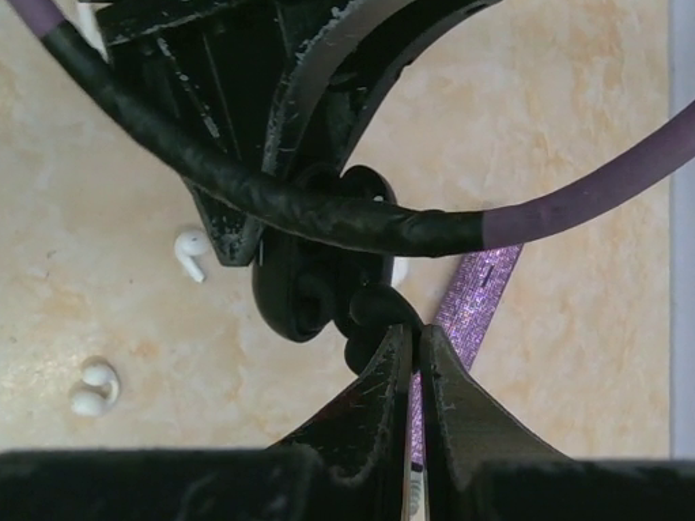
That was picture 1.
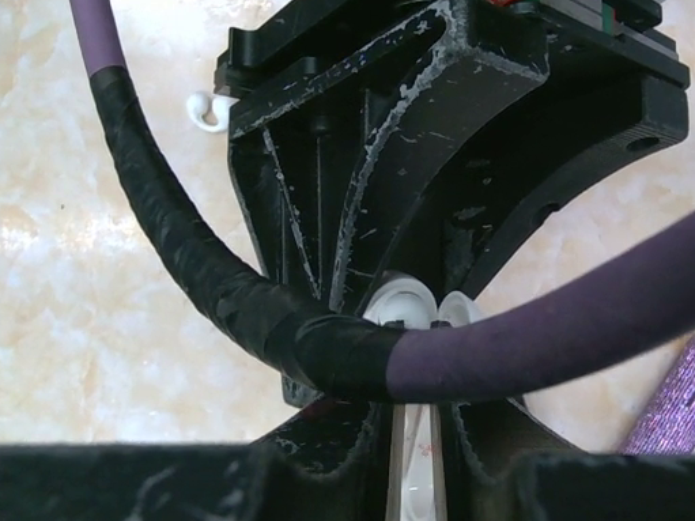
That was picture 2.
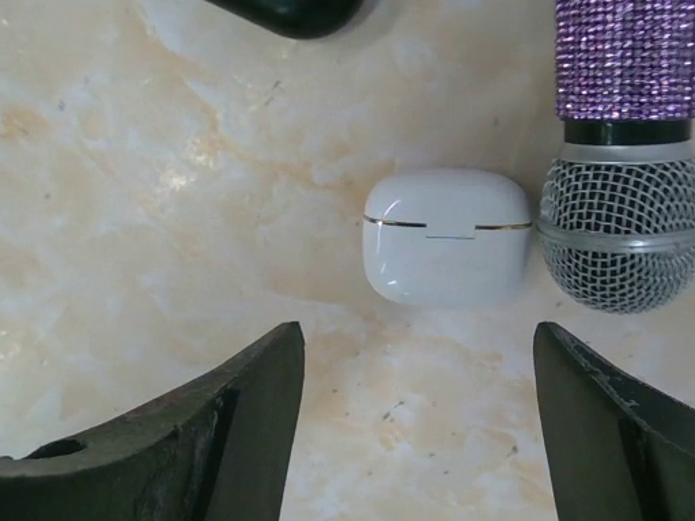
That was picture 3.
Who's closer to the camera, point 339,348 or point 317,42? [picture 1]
point 317,42
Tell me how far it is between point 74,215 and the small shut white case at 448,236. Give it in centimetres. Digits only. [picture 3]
12.6
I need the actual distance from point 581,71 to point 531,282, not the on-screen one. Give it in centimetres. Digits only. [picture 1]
18.3
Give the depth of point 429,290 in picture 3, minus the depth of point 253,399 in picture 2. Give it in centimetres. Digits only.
-18.3
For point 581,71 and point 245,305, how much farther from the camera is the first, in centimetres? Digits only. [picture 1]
9.3
